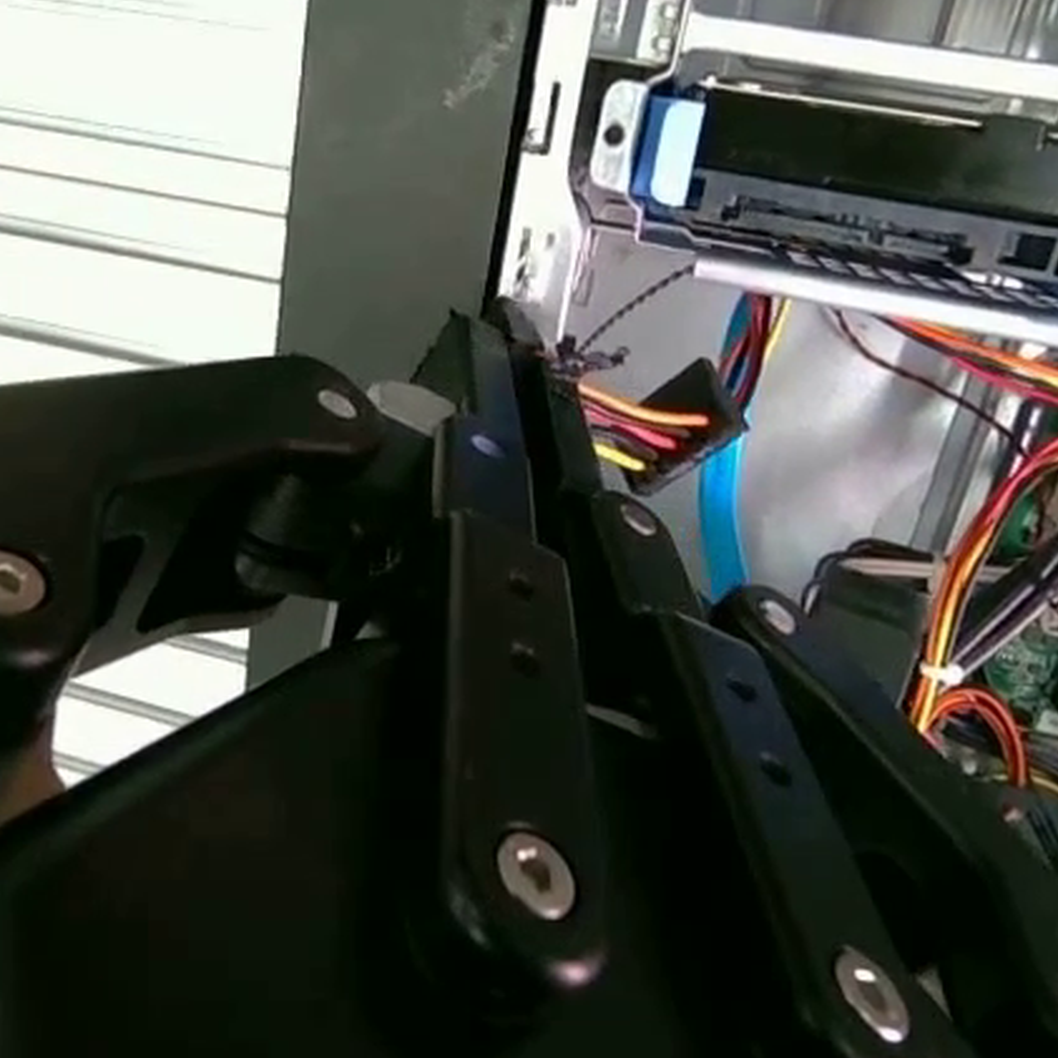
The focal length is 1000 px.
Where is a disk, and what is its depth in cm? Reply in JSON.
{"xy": [883, 187], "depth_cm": 16.3}
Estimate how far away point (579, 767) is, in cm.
7.4
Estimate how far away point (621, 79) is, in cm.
16.4
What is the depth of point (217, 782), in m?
0.069
